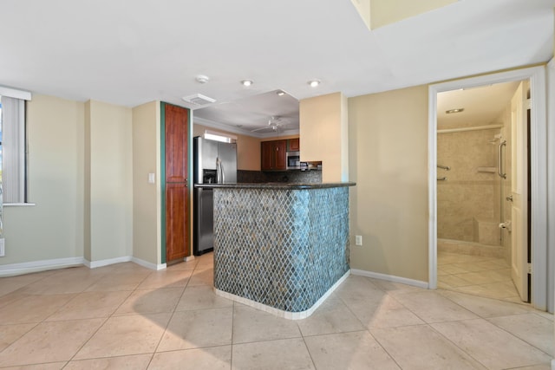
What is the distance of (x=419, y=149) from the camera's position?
107 inches

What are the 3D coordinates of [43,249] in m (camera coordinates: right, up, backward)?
(-2.95, -0.81, -3.18)

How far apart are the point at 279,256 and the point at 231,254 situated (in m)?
0.56

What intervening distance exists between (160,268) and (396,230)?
296 centimetres

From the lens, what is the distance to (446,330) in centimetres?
186

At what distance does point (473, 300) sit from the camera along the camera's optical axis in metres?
2.35

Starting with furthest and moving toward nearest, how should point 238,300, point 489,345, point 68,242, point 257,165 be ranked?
point 257,165, point 68,242, point 238,300, point 489,345

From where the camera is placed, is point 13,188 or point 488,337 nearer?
point 488,337

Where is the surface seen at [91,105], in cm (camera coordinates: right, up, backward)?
(-244, 105, -329)

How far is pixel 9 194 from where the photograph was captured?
295 cm

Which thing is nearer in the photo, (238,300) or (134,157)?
(238,300)

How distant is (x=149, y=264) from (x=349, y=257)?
8.57 feet

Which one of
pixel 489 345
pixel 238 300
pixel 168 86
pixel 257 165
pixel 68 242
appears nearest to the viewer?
pixel 489 345

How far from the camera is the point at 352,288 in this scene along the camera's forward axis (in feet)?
8.62

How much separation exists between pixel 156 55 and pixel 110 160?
6.62 feet

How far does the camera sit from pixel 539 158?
215 cm

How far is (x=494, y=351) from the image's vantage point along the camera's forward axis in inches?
64.3

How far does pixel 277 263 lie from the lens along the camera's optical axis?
207 cm

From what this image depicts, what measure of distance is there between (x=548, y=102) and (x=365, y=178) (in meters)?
1.63

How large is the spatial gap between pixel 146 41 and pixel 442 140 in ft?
16.1

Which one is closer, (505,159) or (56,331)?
(56,331)

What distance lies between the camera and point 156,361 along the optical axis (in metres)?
1.54

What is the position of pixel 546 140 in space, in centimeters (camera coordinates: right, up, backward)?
(226, 37, -212)
